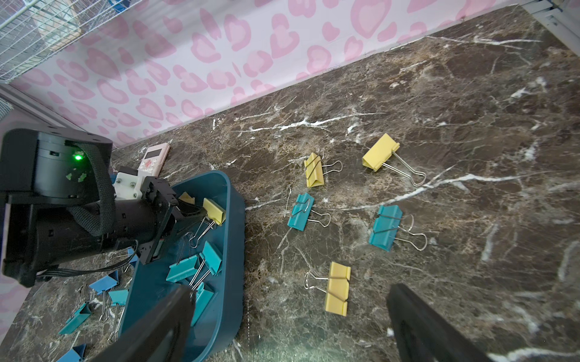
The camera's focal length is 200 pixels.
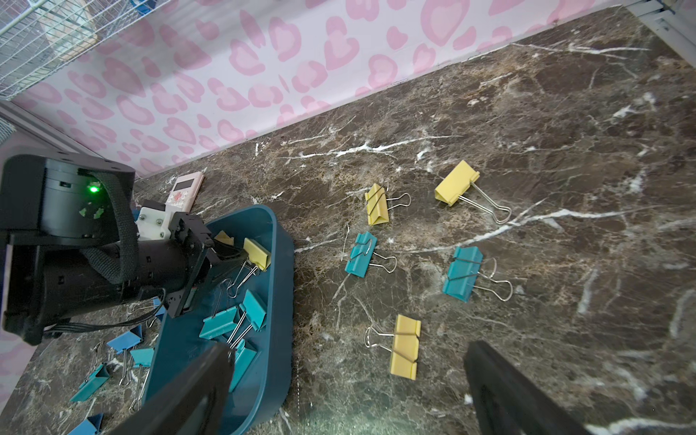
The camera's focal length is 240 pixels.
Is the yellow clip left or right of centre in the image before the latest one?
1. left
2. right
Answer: 2
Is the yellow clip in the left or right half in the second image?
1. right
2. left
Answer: 1
